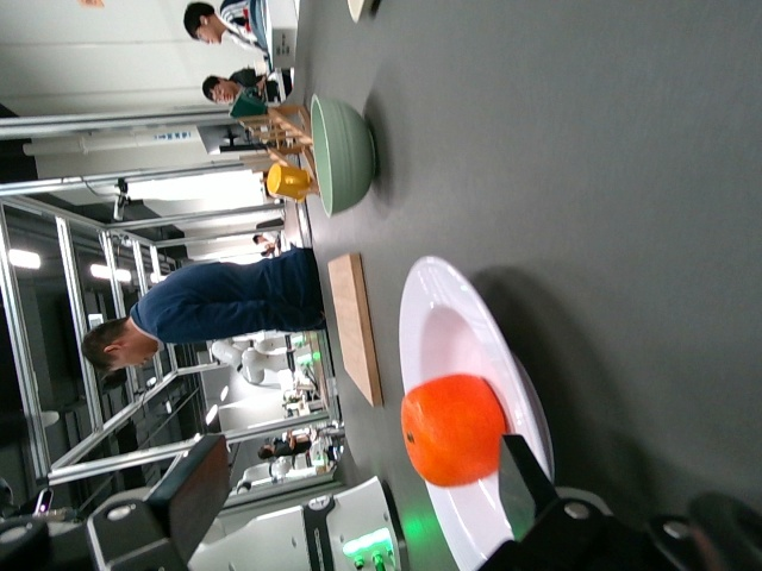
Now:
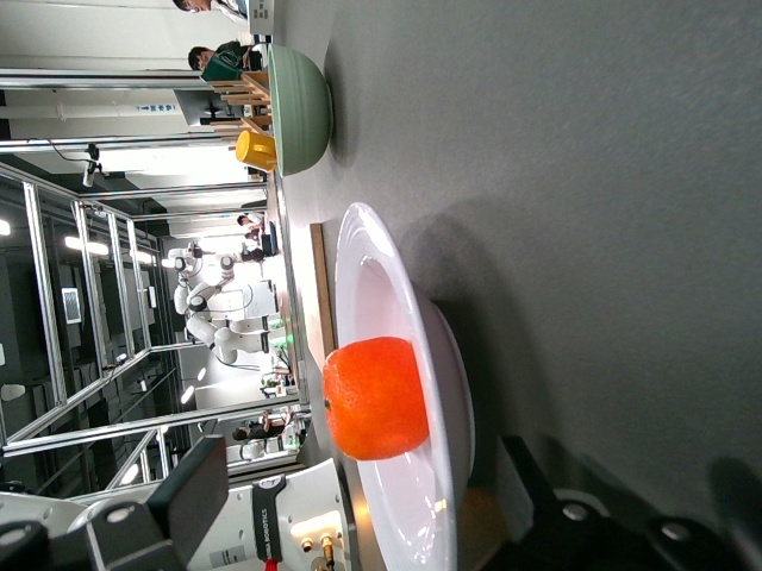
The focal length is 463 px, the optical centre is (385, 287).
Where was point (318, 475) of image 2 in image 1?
[366, 494]
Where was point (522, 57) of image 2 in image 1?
[596, 153]
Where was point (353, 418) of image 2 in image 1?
[438, 451]
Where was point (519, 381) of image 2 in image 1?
[602, 419]
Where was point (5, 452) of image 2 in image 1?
[50, 480]
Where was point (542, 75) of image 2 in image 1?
[618, 172]
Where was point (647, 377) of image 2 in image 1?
[731, 426]
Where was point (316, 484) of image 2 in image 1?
[364, 503]
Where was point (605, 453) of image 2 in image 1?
[693, 485]
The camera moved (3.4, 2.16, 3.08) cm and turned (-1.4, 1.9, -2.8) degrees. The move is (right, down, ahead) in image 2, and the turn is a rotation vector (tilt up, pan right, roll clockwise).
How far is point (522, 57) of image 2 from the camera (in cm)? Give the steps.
In image 1: (596, 153)
Lens distortion: small
Without the rotation = (596, 153) rotated by (1.4, -1.9, 2.8) degrees = (586, 153)
Parallax in y = 153 - 57 = 96 px
Pixels from centre = 153 - 287 = -134 px
Depth = (focal length * move down - pixels from centre * move ahead) / parallax = (463 * 2.16 - (-134) * 3.08) / 96 = (1000.08 - (-412.72)) / 96 = 1412.8 / 96 = 14.7 cm
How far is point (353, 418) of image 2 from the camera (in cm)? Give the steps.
In image 1: (438, 451)
Lens distortion: small
Without the rotation = (438, 451) rotated by (1.4, -1.9, 2.8) degrees = (414, 440)
Parallax in x = 414 - 353 = 61 px
Pixels from centre = 414 - 385 = 29 px
Depth = (focal length * move right - pixels from centre * move ahead) / parallax = (463 * 3.4 - 29 * 3.08) / 61 = (1574.2 - 89.32) / 61 = 1484.88 / 61 = 24.3 cm
